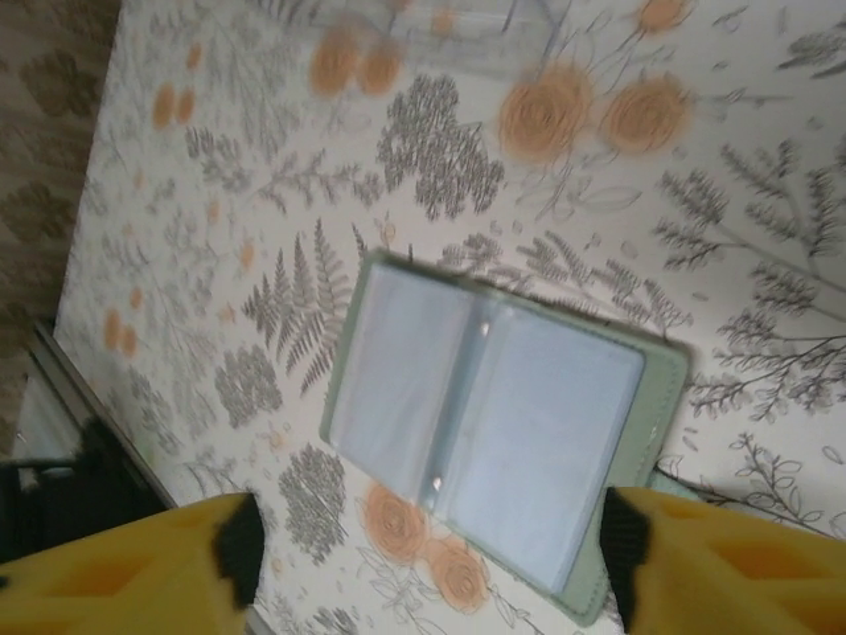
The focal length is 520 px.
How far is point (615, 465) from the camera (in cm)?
18.0
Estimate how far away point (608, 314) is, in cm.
19.0
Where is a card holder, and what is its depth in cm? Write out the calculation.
Location: (496, 429)
Endpoints: (449, 525), (531, 303)
Span in the image = √((531 - 449)² + (525 - 303)²) = 237 px
Physical span ≈ 10.1 cm
Depth = focal length × physical span / span in the image = 520 × 10.1 / 237 = 22.2 cm
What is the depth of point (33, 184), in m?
0.556
